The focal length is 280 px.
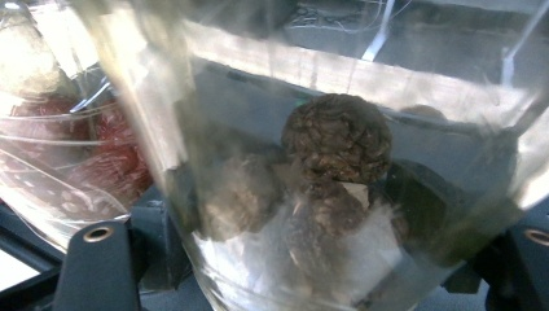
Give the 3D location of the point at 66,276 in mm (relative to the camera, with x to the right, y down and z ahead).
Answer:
(-38, 22, 51)

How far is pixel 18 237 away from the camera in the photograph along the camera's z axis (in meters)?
0.152

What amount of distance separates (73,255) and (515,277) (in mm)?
88

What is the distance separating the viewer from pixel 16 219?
161mm

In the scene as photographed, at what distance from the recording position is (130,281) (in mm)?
51

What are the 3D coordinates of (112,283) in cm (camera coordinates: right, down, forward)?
(-2.9, 2.3, 5.0)

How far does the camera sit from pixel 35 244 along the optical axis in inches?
5.89

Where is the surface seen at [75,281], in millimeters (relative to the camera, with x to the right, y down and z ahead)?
(-36, 23, 50)

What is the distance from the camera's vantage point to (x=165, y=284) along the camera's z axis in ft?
0.230

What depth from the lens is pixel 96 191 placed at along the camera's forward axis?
3.23 inches

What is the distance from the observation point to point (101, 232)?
0.209ft

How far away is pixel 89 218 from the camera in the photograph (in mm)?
76

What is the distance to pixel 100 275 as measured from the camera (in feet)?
0.169
